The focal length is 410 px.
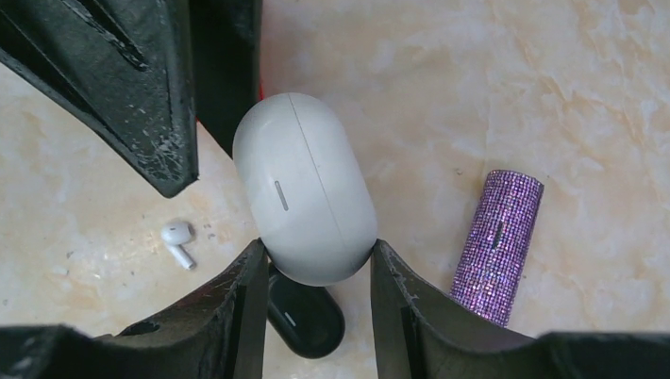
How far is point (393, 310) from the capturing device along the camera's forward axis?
0.300 feet

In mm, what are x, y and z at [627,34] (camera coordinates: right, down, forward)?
(225, -120, 313)

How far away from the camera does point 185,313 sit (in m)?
0.082

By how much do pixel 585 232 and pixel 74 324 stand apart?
350 mm

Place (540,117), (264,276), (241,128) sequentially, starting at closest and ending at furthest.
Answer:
(264,276)
(241,128)
(540,117)

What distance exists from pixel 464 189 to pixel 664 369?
26.2 cm

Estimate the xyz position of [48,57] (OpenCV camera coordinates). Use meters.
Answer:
(-0.077, -0.035, 0.108)

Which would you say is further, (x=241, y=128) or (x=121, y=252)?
(x=121, y=252)

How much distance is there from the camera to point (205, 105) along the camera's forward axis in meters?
0.162

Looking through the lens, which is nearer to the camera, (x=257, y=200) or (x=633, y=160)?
(x=257, y=200)

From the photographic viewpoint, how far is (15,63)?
0.334ft

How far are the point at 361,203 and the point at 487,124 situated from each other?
0.644 ft

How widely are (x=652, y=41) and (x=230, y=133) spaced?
33.8cm

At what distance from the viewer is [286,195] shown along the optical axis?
0.127m

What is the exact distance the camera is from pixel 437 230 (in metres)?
0.281

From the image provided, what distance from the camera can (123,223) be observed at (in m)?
0.259

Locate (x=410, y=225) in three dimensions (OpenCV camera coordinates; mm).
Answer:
(52, 25, 280)

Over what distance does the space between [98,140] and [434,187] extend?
0.225 meters

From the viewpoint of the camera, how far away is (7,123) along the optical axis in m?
0.257

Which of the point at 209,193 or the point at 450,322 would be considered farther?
the point at 209,193

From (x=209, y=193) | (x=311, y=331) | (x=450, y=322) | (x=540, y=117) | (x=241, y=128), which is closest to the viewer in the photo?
(x=450, y=322)

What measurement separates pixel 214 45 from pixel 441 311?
0.125m

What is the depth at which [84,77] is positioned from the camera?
109 mm
